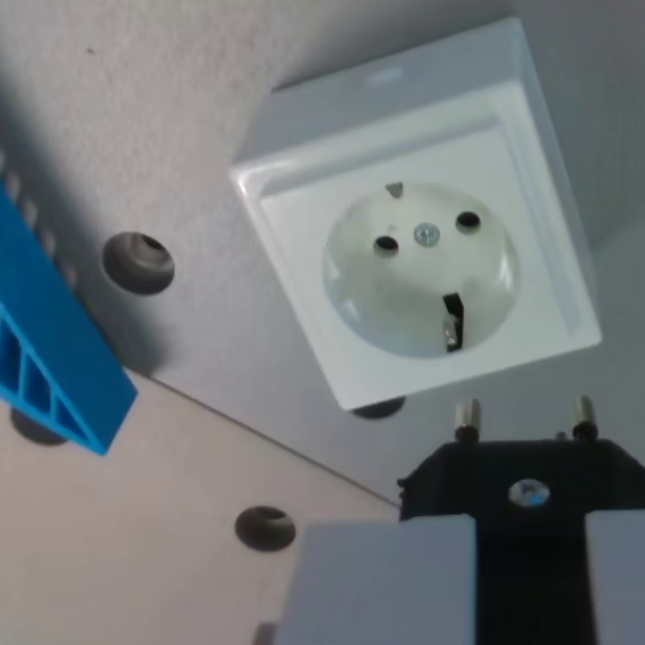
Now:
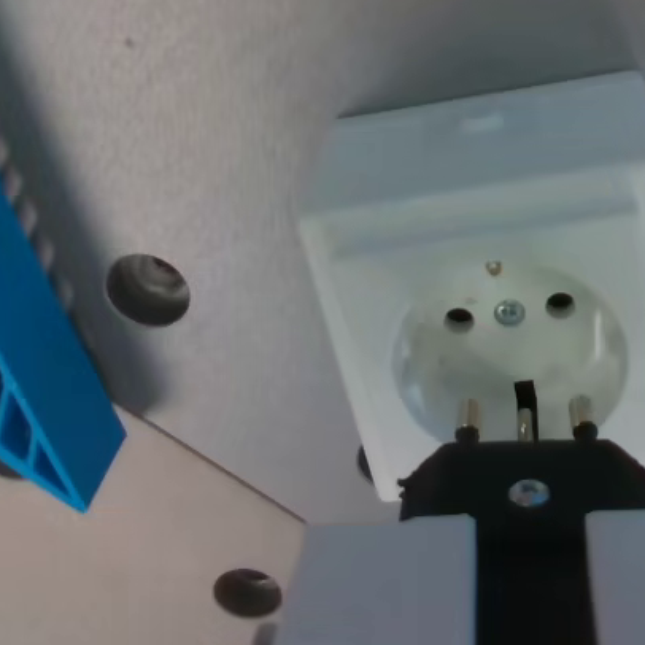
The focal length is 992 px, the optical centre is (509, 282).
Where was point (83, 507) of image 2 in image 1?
[103, 451]
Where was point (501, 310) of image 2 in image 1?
[420, 234]
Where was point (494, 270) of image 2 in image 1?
[396, 193]
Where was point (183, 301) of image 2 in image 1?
[170, 271]
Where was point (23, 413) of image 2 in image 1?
[41, 373]
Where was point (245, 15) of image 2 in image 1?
[180, 13]
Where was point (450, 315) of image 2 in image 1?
[378, 243]
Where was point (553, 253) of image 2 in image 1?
[439, 171]
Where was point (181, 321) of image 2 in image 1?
[170, 288]
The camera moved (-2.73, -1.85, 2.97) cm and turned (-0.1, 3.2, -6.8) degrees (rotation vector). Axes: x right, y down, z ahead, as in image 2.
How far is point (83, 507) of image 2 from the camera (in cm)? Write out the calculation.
Same point in image 1: (103, 451)
Lens distortion: small
With the camera's turn undone = (103, 451) rotated by (0.1, -3.2, 6.8) degrees = (19, 400)
Parallax in y = 400 - 507 = -107 px
Pixels from centre = 400 - 282 = 118 px
Depth = (focal length · move down - pixels from centre · move ahead) / parallax = (992 · (-1.85) - 118 · 2.97) / (-107) = (-1835.2 - 350.46) / (-107) = -2185.66 / (-107) = 20.4 cm
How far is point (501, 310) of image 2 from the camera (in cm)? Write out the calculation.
Same point in image 1: (420, 234)
Lens distortion: small
With the camera's turn undone = (420, 234) rotated by (0.1, -3.2, 6.8) degrees = (370, 218)
Parallax in x = 370 - 501 = -131 px
Pixels from centre = 370 - 509 = -139 px
Depth = (focal length · move right - pixels from centre · move ahead) / parallax = (992 · (-2.73) - (-139) · 2.97) / (-131) = (-2708.16 - (-412.83)) / (-131) = -2295.33 / (-131) = 17.5 cm
